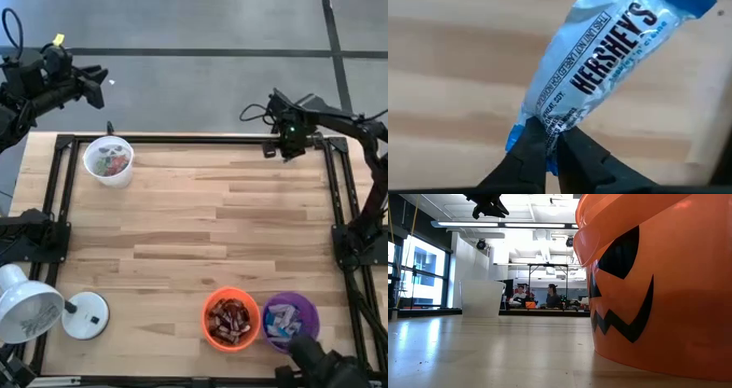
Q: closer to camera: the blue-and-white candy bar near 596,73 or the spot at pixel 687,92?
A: the blue-and-white candy bar near 596,73
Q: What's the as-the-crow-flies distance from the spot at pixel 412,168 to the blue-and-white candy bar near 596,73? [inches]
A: 6.0 inches
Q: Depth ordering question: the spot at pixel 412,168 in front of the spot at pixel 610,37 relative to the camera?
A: no
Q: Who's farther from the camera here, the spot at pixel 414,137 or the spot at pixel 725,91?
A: the spot at pixel 725,91
